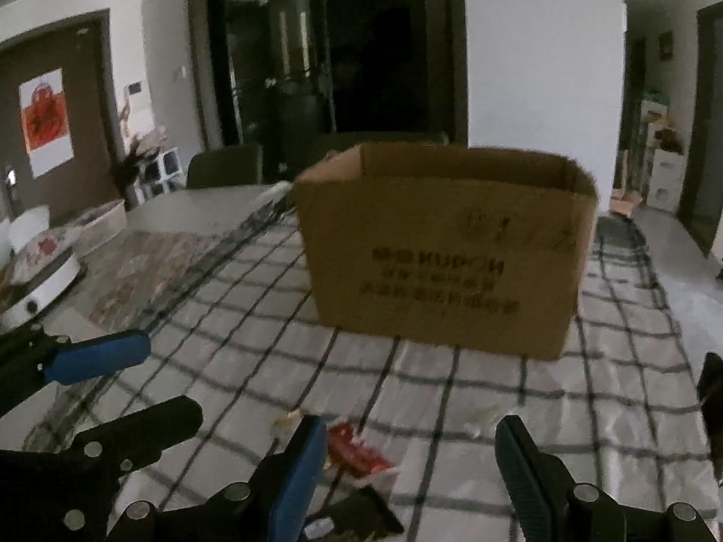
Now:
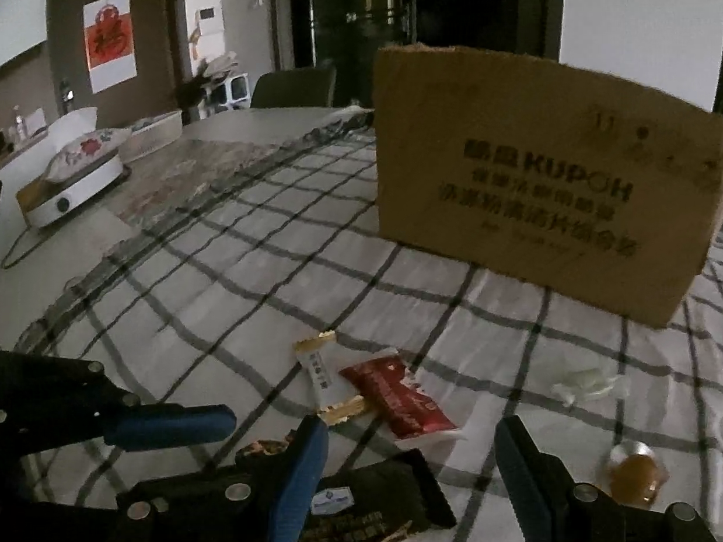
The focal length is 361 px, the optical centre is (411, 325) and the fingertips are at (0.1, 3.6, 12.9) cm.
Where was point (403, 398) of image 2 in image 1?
[355, 452]
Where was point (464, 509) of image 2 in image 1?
[410, 519]
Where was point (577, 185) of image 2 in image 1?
[462, 269]
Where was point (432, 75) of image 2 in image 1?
[339, 199]
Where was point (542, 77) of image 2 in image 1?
[423, 192]
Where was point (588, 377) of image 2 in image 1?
[490, 414]
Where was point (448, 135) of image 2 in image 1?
[358, 245]
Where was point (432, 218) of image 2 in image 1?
[358, 307]
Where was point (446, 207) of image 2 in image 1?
[366, 298]
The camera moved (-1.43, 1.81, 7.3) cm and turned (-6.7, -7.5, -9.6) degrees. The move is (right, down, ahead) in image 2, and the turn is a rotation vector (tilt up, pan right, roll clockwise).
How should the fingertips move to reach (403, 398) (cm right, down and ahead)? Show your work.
Match in image 1: (355, 452)
Lens distortion: too large to triangulate
Estimated depth ~ 15.8 cm
Right of the camera = (x - centre x) * depth / focal length = (403 - 411) * 15.8 / 361 = -0.4 cm
Down from the camera = (y - centre y) * depth / focal length = (398 - 325) * 15.8 / 361 = 3.2 cm
From the fingertips = (right, down, depth) - fingertips = (-0.4, 3.2, 15.8) - (0.1, 3.6, 12.9) = (-0.5, -0.4, 2.9) cm
Would the fingertips close on that exact spot? no
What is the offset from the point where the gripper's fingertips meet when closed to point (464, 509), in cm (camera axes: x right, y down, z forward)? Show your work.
Match in image 1: (410, 519)
Lens distortion: too large to triangulate
Estimated depth ~ 13.8 cm
Right of the camera ~ 2.2 cm
Down from the camera ~ 7.8 cm
From the fingertips = (right, down, depth) - fingertips = (2.2, 7.8, 13.8) - (0.1, 3.6, 12.9) = (2.1, 4.2, 0.9) cm
Would the fingertips close on that exact spot? no
